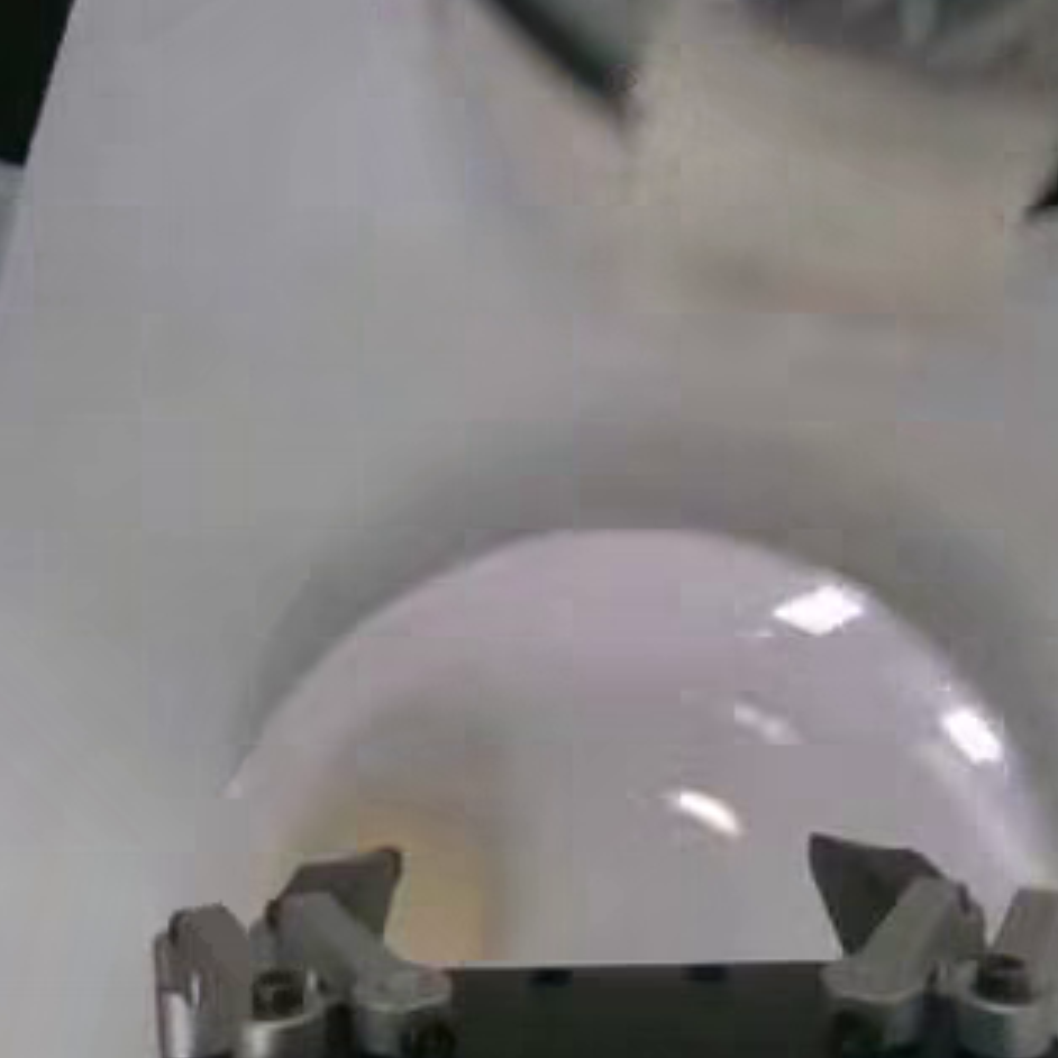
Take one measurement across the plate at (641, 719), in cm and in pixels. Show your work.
True span ≈ 27.0 cm
Edges: (250, 754), (1004, 740)
Span in pixels = √((1004 - 250)² + (754 - 740)²) = 754 px
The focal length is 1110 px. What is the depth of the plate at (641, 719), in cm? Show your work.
Depth = focal length × true span / span in pixels = 1110 × 27.0 / 754 = 39.7 cm
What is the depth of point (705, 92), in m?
0.219
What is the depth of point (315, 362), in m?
0.417
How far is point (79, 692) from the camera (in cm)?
41.5
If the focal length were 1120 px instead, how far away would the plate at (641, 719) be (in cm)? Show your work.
Depth = focal length × true span / span in pixels = 1120 × 27.0 / 754 = 40.1 cm
